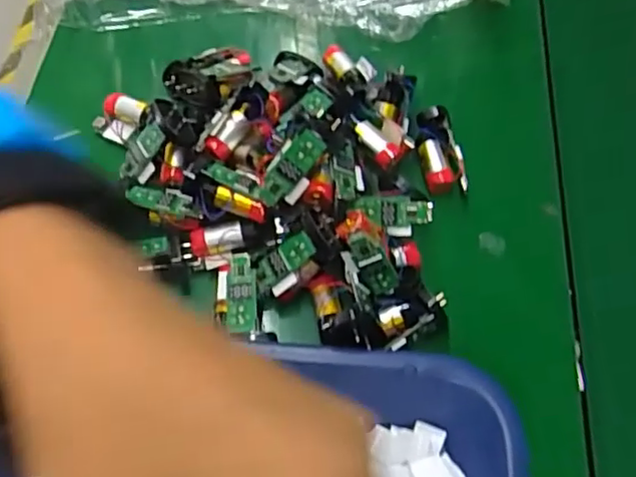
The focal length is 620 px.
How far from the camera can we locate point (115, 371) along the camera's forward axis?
0.15 m

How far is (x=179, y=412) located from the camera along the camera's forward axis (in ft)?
0.46

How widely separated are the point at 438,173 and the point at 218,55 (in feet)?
0.53

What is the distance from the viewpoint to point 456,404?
0.29 metres

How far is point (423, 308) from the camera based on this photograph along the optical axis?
0.32 meters

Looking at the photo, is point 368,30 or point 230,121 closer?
point 230,121

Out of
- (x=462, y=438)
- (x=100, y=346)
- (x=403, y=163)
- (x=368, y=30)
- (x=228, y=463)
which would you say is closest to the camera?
(x=228, y=463)

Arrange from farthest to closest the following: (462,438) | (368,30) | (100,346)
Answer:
(368,30) > (462,438) > (100,346)

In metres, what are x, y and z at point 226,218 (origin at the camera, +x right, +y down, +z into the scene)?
(-0.050, -0.011, 0.340)

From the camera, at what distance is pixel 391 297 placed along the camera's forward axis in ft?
1.06

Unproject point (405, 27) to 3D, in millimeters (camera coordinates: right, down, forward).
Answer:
(60, -145, 428)

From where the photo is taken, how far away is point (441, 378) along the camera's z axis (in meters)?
0.29

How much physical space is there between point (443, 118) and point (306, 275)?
129mm

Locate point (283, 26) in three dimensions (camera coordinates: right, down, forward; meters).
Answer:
(-0.026, -0.160, 0.468)

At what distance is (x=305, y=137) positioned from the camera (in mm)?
313

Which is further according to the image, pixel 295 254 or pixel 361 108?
pixel 361 108

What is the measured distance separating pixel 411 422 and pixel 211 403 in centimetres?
18.6

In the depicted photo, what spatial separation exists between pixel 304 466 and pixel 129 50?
16.78 inches

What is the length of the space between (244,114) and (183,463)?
0.25 meters

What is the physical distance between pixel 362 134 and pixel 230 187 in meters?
0.08

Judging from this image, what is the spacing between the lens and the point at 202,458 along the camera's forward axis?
0.14 m

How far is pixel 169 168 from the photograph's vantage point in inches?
14.29
